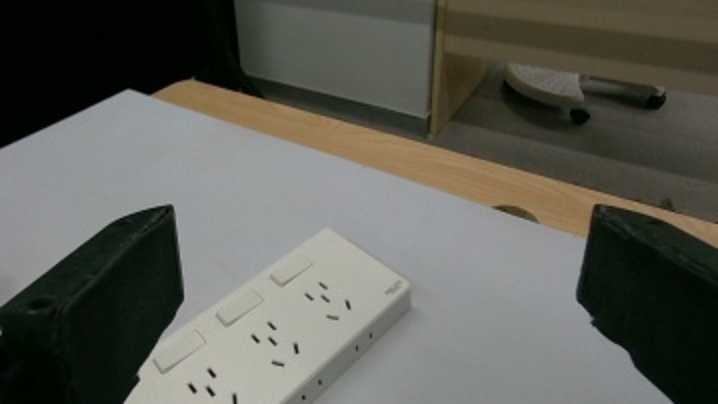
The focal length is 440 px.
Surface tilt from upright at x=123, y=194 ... 90°
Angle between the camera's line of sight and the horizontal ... 40°
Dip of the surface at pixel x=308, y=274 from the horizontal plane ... 2°
